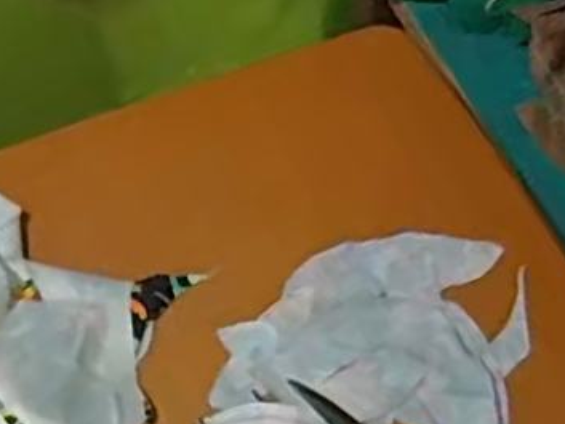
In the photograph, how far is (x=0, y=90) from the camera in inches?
39.62

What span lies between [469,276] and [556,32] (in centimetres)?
26.0

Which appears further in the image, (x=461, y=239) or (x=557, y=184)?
(x=557, y=184)

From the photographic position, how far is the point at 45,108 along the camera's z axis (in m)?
1.043

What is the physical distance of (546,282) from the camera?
1.958 feet

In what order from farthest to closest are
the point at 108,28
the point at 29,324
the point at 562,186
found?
the point at 108,28
the point at 562,186
the point at 29,324

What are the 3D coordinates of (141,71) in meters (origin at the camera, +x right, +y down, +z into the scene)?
(-0.152, -0.151, 1.075)

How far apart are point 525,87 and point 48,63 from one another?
0.492 metres

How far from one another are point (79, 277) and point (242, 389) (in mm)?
120

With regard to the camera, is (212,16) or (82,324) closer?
(82,324)

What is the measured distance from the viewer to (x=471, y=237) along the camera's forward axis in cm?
61.5

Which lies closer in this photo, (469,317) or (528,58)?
(469,317)

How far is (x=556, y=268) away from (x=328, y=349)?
0.146 m

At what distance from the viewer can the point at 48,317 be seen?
58.1cm

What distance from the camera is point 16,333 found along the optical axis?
0.569 meters

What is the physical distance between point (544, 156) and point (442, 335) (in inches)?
8.72

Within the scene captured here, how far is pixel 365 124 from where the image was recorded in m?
0.632

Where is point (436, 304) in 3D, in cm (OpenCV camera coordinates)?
(9.2, 5.6, 59.5)

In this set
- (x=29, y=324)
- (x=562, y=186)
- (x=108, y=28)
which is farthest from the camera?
(x=108, y=28)

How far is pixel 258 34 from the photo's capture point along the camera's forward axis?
1079 mm

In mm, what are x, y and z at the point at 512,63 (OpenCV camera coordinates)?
(178, -114, 775)

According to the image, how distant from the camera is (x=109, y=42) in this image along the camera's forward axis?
3.389 feet

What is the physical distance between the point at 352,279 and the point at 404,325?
0.042 m
